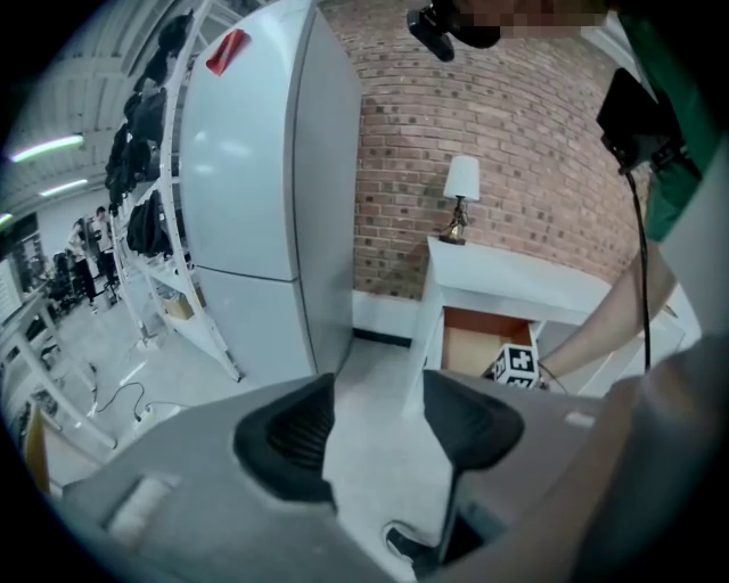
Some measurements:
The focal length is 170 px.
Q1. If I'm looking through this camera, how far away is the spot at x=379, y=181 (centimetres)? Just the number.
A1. 77.0

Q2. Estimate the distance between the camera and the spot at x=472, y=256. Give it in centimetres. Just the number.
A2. 54.5

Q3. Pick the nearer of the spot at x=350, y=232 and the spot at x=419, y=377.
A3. spot at x=419, y=377

